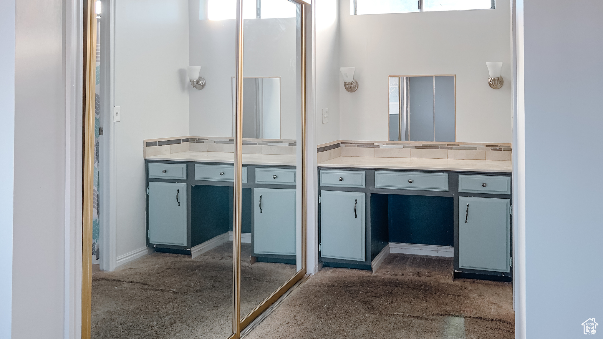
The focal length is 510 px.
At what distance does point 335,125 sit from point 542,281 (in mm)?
2582

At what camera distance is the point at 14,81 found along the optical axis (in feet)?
4.26

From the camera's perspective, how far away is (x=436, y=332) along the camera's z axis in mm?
2598

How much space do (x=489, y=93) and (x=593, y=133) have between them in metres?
2.30

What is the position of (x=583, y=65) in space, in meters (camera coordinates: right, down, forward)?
(0.92, -0.34, 1.66)

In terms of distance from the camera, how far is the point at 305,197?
3.59m

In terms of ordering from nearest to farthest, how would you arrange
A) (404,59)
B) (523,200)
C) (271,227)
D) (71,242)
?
(71,242) → (523,200) → (271,227) → (404,59)

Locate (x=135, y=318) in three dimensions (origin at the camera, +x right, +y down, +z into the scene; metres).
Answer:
(-0.59, 0.53, 1.81)

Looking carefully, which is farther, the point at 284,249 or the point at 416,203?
the point at 416,203

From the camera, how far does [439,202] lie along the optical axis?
408cm

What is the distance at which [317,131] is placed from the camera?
12.0 feet

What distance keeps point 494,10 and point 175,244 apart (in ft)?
9.96

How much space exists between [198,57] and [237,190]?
739 mm

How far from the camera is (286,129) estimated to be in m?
3.17

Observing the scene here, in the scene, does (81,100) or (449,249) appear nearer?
(81,100)

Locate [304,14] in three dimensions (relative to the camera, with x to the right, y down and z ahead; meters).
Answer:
(0.02, -1.06, 3.47)

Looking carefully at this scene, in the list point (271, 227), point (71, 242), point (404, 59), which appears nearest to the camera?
point (71, 242)

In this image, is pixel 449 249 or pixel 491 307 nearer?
pixel 491 307

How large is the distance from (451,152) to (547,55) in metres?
2.35

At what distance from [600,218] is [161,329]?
1.62m

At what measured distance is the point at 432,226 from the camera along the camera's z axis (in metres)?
4.12

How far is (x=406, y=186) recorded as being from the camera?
3.50 metres

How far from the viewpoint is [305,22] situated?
3486mm
